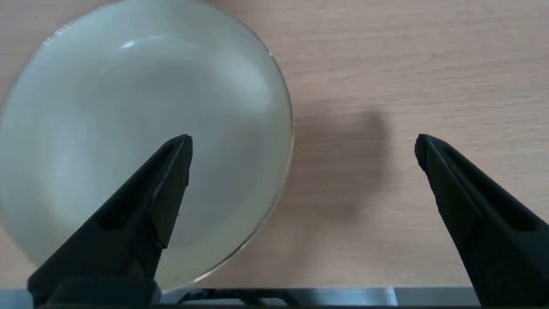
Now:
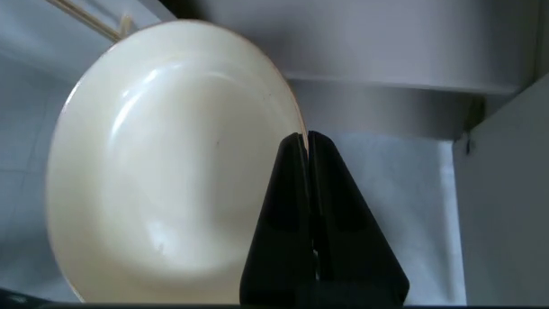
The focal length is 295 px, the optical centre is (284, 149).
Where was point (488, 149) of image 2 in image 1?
hidden
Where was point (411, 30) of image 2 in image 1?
hidden
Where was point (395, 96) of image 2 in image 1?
hidden
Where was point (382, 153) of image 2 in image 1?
hidden
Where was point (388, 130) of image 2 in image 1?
hidden
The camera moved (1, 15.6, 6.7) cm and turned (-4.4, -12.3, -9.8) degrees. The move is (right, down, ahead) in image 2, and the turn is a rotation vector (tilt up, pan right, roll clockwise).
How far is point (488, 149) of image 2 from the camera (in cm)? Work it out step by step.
Match in image 1: hidden, so can't triangulate
Estimated depth ≈ 46.3 cm
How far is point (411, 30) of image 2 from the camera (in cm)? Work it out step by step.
Match in image 1: hidden, so can't triangulate
Estimated depth ≈ 39.9 cm
